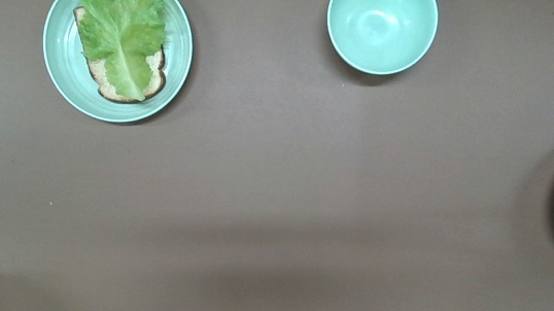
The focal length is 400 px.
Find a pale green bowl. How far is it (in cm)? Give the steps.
Position in the image: (383, 6)
Endpoints: (327, 18), (437, 18)
Apparent span = 437 - 327 = 110 px
Actual span ≈ 13.5 cm
Distance from the camera = focal length × actual span / apparent span = 400 × 13.5 / 110 = 49.1 cm
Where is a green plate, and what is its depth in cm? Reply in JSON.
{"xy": [63, 47], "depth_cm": 53.2}
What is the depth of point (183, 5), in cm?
53.9
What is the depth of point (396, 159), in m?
0.552
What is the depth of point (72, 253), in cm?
57.6
